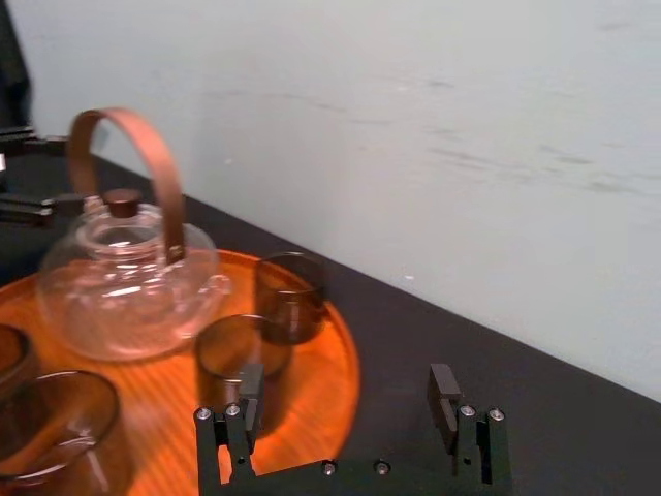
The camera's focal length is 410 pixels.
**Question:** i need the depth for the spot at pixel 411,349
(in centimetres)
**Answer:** 38.7 centimetres

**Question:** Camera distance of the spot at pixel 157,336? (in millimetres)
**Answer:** 314 millimetres

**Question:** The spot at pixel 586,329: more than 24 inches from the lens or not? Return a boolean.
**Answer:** False

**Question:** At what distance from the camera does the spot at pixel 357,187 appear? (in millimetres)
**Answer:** 479 millimetres

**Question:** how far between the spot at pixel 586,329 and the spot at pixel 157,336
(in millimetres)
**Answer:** 387 millimetres

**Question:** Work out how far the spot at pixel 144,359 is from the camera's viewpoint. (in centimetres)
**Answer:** 33.2 centimetres

